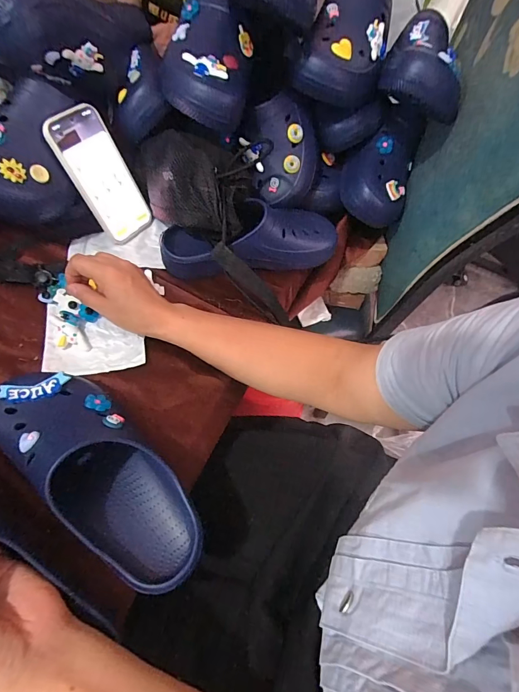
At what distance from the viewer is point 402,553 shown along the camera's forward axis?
24.5cm

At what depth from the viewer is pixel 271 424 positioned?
57.6cm

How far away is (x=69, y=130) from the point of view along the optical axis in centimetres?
47.1

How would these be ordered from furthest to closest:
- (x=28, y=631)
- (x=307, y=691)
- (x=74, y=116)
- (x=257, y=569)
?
(x=74, y=116), (x=257, y=569), (x=307, y=691), (x=28, y=631)

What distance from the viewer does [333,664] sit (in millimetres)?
236

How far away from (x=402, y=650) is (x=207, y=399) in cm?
29.6

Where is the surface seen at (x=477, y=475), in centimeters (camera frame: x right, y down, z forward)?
(12.9, 7.7, 21.9)

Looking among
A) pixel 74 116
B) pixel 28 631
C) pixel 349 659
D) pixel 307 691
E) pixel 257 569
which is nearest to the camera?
pixel 349 659

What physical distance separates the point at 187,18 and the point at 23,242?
370 millimetres

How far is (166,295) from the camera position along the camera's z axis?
513 millimetres

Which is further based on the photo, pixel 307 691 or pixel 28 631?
pixel 307 691

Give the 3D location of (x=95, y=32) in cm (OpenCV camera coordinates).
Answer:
(-20.7, -39.4, 46.9)

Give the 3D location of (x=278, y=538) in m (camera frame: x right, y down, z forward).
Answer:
(0.022, 0.228, 0.434)

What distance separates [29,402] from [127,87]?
45.1cm

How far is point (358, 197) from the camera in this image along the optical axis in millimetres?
580

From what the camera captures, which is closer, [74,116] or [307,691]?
[307,691]

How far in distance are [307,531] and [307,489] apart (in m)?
0.048

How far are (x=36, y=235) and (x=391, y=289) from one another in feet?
1.898

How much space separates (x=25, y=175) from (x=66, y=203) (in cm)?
5.4

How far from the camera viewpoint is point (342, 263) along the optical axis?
2.223 feet

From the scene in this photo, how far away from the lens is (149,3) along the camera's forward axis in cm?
80.3

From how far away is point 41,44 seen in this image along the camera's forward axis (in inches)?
16.55

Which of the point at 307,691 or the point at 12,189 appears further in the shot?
the point at 12,189
